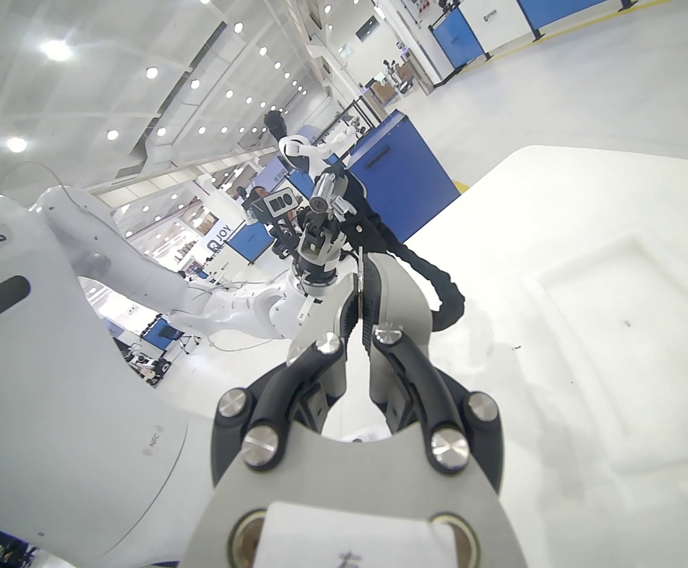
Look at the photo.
Query: How far is the keyhole located at (318, 203) from pixel (572, 15)?
Result: 4.509 metres.
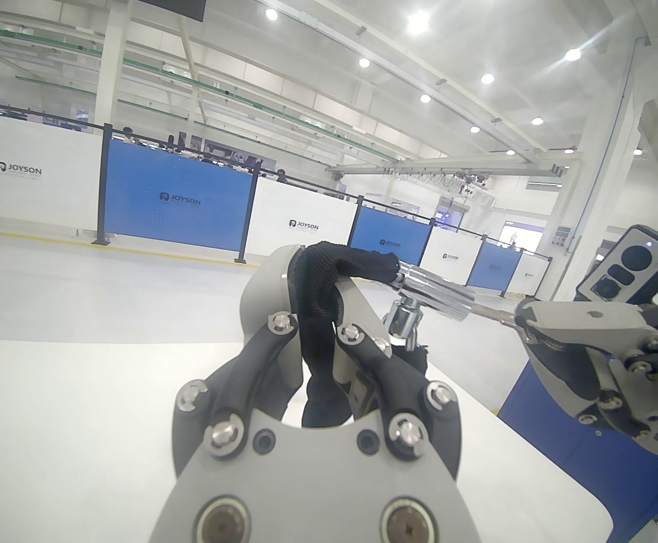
Query: How far is pixel (302, 126) from pixel (160, 495)?
Result: 6.844 metres.
